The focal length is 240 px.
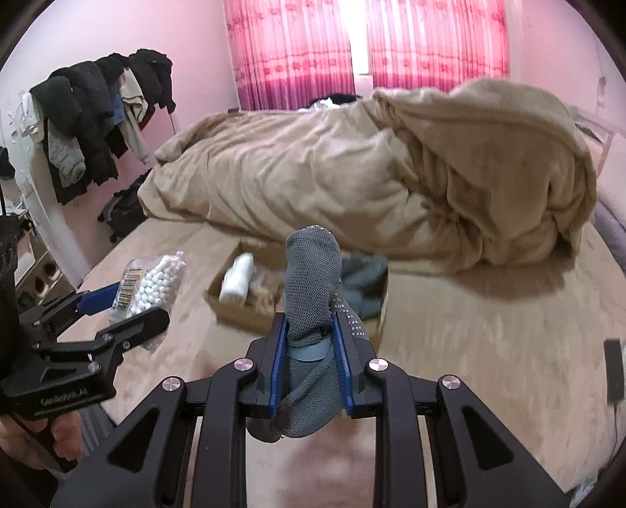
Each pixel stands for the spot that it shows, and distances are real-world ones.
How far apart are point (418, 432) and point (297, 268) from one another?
90 mm

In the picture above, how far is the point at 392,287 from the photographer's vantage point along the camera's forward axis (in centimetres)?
39.9

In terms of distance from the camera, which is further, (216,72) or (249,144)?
(216,72)

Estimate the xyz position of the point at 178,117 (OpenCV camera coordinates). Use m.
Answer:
(-1.194, -1.264, 1.694)

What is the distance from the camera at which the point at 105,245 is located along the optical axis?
1.34 metres

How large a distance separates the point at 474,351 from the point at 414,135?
0.38m

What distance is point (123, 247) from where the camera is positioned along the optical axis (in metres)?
0.57

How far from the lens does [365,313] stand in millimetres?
328

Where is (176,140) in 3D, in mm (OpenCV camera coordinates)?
(-425, -371, 619)

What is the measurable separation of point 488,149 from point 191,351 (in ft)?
1.70

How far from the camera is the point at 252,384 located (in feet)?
0.24

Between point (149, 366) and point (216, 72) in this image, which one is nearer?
point (149, 366)

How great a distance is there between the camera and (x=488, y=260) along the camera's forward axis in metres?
0.40

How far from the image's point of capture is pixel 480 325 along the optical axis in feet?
1.02

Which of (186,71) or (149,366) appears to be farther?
(186,71)

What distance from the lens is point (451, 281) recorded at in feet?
1.28

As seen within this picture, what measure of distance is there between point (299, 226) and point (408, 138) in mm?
268

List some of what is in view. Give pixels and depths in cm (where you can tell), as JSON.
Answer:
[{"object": "white bottle", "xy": [237, 278], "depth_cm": 34.0}, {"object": "grey mesh sock", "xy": [311, 281]}, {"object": "rumpled tan duvet", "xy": [352, 168], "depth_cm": 38.2}, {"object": "rack", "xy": [94, 113]}, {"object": "cardboard box", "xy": [235, 309], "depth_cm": 31.7}, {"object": "dark green cloth", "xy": [364, 281], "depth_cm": 32.8}]
